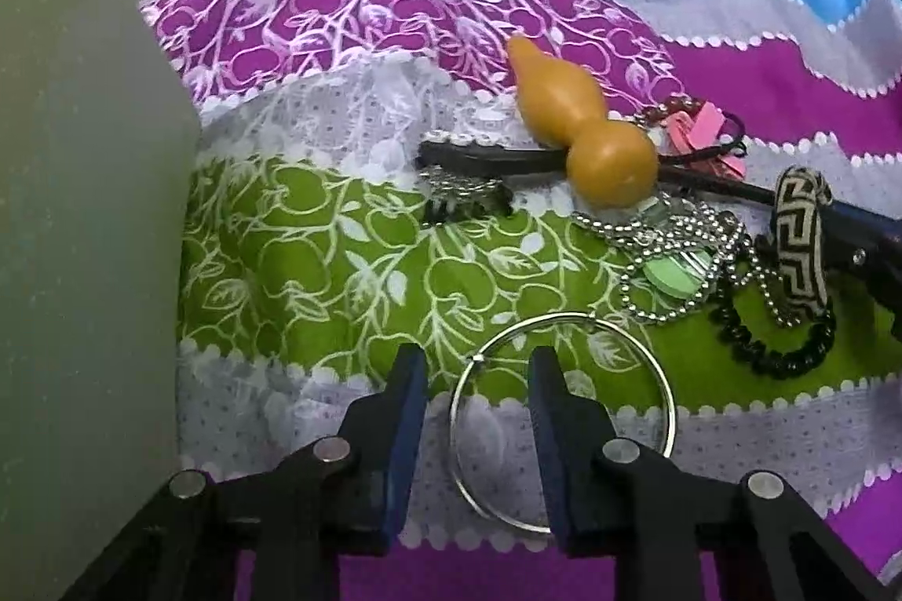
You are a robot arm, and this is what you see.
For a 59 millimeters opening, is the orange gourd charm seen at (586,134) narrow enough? yes
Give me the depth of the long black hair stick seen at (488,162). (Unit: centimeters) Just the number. 14.8
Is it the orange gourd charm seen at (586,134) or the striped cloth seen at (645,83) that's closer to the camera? orange gourd charm
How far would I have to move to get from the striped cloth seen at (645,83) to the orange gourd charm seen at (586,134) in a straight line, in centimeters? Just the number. 7.3
